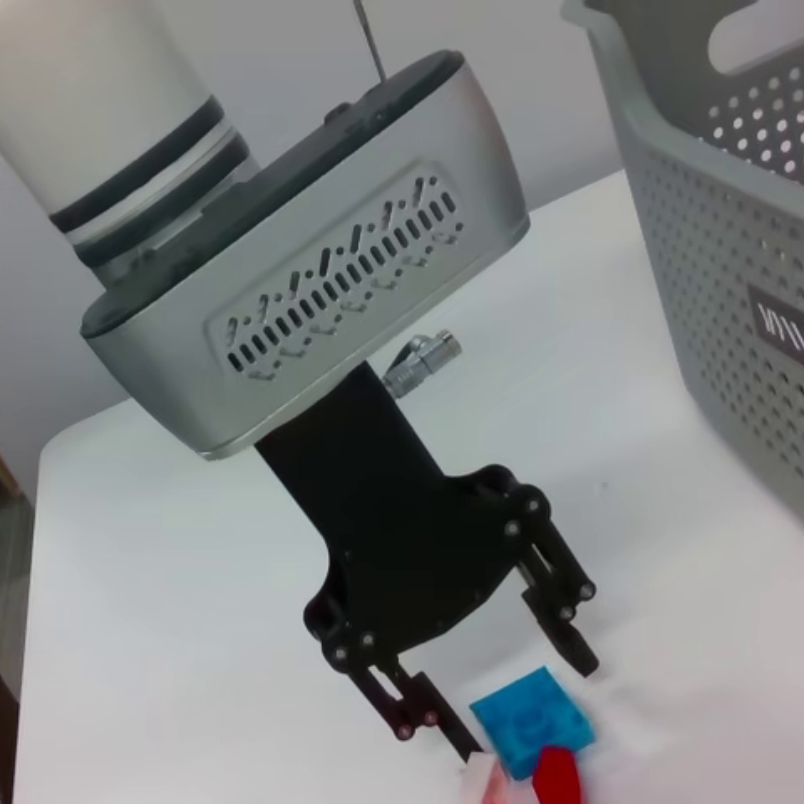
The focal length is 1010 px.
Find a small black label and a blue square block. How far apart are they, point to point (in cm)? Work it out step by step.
Small black label: pixel (778, 322), depth ~ 33.7 cm
Blue square block: pixel (531, 716), depth ~ 36.0 cm
Difference in the image plane ~ 15.6 cm
Depth difference = 36.0 - 33.7 = 2.3 cm
Total distance = sqrt(difference in the image plane**2 + depth difference**2) = sqrt(15.6**2 + 2.3**2) = 15.8 cm
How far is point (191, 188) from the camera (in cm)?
26.5
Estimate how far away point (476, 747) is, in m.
0.356
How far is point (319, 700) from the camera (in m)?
0.422
